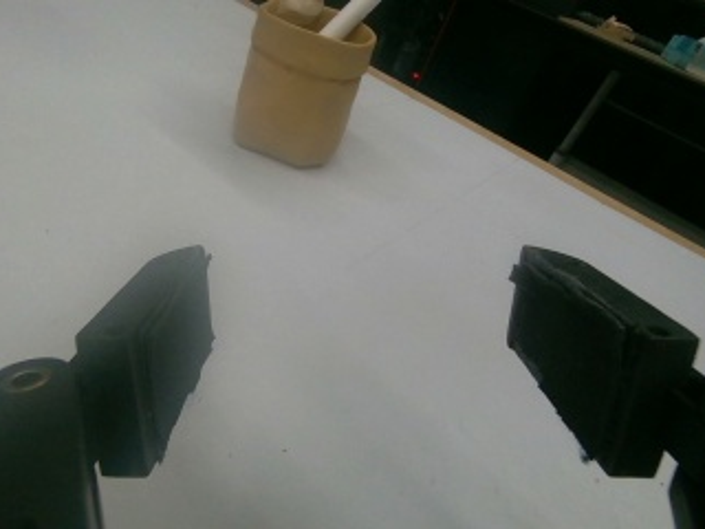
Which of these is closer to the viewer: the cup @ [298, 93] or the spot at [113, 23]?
The cup @ [298, 93].
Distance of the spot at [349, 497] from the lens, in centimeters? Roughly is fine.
About 14 centimeters.
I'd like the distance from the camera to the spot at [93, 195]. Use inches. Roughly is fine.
About 8 inches.
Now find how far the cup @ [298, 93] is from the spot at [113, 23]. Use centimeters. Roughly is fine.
About 23 centimeters.
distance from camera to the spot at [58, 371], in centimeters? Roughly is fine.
About 6 centimeters.
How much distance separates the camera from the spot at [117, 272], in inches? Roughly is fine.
About 7 inches.
